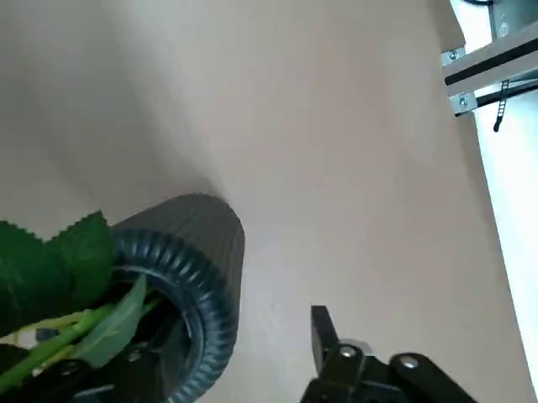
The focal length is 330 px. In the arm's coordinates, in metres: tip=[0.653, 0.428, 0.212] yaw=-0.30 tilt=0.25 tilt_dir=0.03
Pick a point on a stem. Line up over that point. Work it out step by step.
Stem: pixel (49, 348)
Going straight down, the gripper lands at: (242, 296)
Error right in the picture: about -0.072 m
Error up in the picture: about 0.011 m, after correcting for the viewing angle (in raw pixels, the point is below the landing spot)
Picture right, in the arm's axes = (cos(yaw), sin(yaw)) = (cos(-0.30), sin(-0.30)) = (0.955, -0.296)
Picture up, in the arm's axes = (-sin(yaw), cos(yaw)) = (0.296, 0.955)
Move = error right * picture right + error up * picture up = -0.072 * (0.955, -0.296) + 0.011 * (0.296, 0.955) = (-0.066, 0.032) m
Target = tip + move = (0.653, 0.428) + (-0.066, 0.032) = (0.587, 0.460) m
Distance to move = sqrt((-0.066)^2 + 0.032^2) = 0.073 m
Lined up before moving (within 0.02 m)? 0.073 >= 0.02, so no
